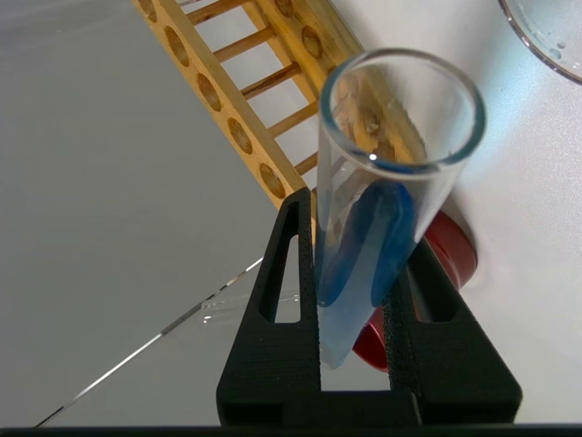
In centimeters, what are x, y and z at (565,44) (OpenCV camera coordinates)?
(7.8, -4.9, 10.5)

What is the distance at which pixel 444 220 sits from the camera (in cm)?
24.4

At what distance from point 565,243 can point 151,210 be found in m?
0.341

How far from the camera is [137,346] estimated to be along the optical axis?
369mm

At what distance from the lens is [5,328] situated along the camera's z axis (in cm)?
34.2

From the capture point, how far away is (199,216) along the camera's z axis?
0.403 meters

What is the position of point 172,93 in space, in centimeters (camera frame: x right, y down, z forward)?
(-12.3, -13.0, 41.3)

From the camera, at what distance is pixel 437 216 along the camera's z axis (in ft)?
0.807

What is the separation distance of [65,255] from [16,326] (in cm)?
6.9

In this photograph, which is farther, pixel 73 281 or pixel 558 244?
pixel 73 281

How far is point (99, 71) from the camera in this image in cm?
39.4

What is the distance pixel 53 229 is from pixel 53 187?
0.038 meters

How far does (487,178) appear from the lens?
0.667 ft

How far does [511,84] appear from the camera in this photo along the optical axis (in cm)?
16.1

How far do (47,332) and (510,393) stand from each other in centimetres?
38.5

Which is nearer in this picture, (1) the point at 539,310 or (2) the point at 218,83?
(2) the point at 218,83

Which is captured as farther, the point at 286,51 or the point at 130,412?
the point at 130,412

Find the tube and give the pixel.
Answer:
[387,201]
